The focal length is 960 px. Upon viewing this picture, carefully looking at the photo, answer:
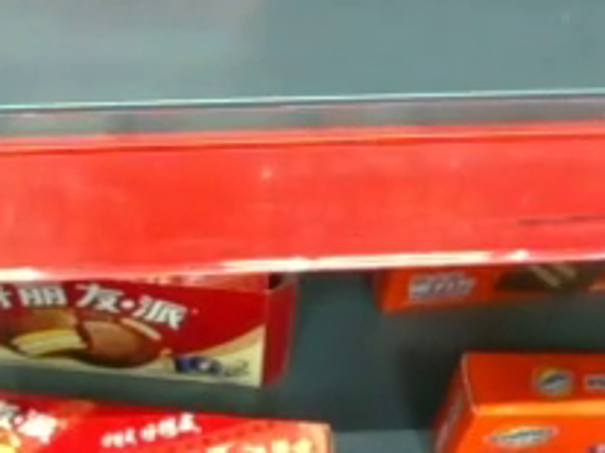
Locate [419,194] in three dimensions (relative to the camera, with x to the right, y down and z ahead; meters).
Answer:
(0.029, -0.009, 0.255)

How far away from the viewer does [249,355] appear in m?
0.599

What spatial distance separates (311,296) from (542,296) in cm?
15.5

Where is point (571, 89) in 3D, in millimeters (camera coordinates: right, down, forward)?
(69, -36, 256)

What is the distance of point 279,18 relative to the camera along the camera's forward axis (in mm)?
260

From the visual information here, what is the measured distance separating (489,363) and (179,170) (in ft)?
1.209

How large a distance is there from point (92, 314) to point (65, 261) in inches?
13.06

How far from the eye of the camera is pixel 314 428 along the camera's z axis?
0.501m

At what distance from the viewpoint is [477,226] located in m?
0.262

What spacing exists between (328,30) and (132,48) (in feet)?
0.177

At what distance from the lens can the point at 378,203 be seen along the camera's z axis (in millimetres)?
253

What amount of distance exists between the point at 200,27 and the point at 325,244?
67mm

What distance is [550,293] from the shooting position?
67.6 cm

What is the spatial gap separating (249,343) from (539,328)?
0.657 feet

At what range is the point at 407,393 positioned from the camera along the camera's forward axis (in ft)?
2.080

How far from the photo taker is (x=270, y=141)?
238 mm

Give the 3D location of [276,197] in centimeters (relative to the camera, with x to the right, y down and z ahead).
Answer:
(-0.7, -0.8, 24.7)

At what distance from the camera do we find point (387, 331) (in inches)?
25.69
